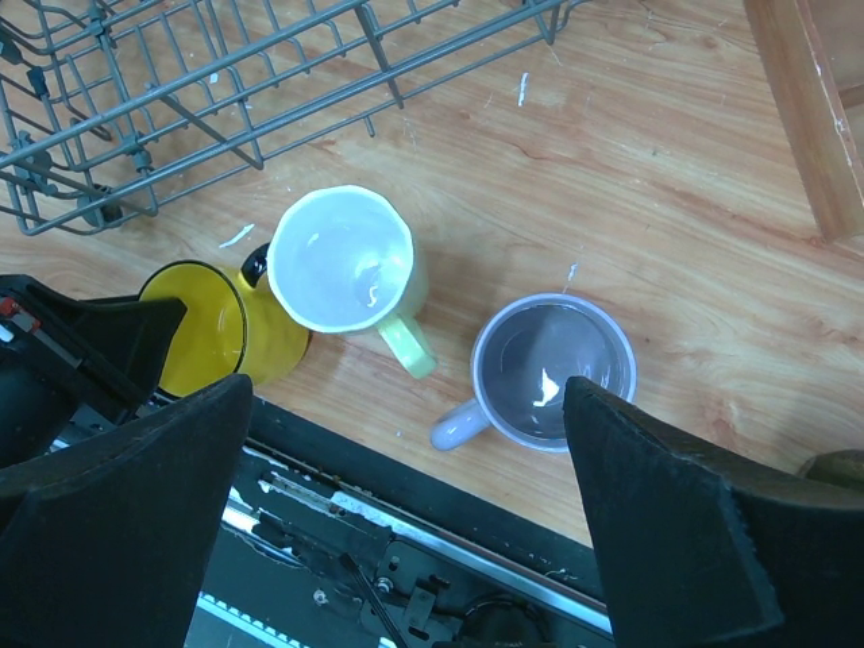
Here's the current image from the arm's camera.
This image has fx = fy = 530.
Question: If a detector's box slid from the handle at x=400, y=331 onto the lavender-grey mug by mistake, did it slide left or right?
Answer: right

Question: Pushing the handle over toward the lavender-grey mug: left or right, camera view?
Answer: right

